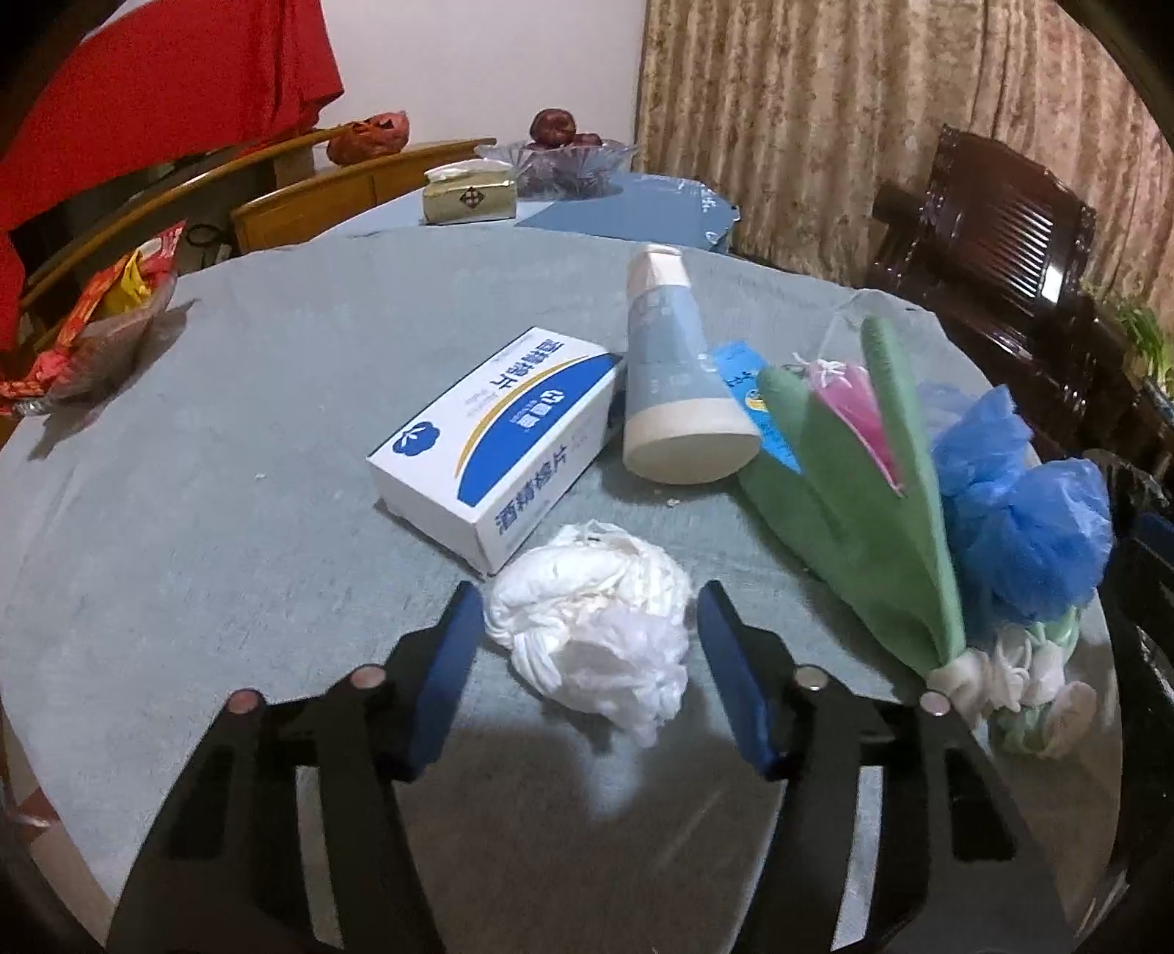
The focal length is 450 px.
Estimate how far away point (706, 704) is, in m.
0.123
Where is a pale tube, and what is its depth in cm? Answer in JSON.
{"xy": [676, 388], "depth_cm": 14.7}
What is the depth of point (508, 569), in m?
0.119
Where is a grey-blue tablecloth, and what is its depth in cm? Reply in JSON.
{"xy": [221, 454], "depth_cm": 19.4}
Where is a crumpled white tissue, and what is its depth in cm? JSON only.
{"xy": [595, 621], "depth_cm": 10.8}
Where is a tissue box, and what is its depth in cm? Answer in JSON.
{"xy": [470, 194], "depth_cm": 45.5}
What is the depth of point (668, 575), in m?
0.123
